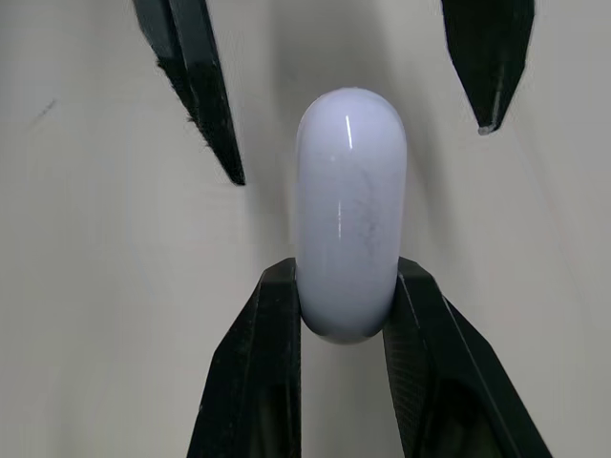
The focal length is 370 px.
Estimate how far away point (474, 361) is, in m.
0.062
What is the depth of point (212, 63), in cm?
7.8
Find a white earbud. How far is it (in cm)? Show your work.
Location: (350, 135)
Endpoints: (348, 342), (352, 89)
Apparent size = √((352 − 348)² + (342 − 89)²) = 253 px
Actual size ≈ 5.0 cm
Distance = focal length × actual size / apparent size = 370 × 5.0 / 253 = 7.3 cm
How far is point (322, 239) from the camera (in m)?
0.070
